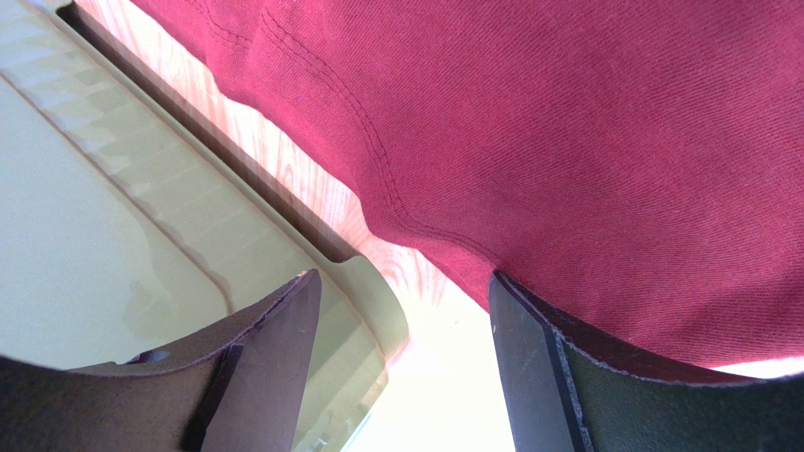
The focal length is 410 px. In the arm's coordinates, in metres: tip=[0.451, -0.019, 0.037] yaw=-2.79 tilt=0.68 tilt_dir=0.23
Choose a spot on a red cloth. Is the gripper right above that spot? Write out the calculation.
Red cloth: at (556, 137)
Where the gripper would land: (431, 257)
Gap right in the picture ≈ 0.032 m
Gap up in the picture ≈ 0.067 m
Picture right, in the arm's axes = (cos(yaw), sin(yaw)) = (cos(-2.79), sin(-2.79)) = (-0.939, -0.344)
Picture up, in the arm's axes = (-sin(yaw), cos(yaw)) = (0.344, -0.939)
Move = gap right × picture right + gap up × picture up = 0.032 × (-0.939, -0.344) + 0.067 × (0.344, -0.939) = (-0.007, -0.074) m
Target = tip + move = (0.451, -0.019) + (-0.007, -0.074) = (0.444, -0.093) m
Distance to move = √((-0.007)² + (-0.074)²) = 0.074 m
Lined up (within 0.02 m)? 0.074 ≥ 0.02, so no
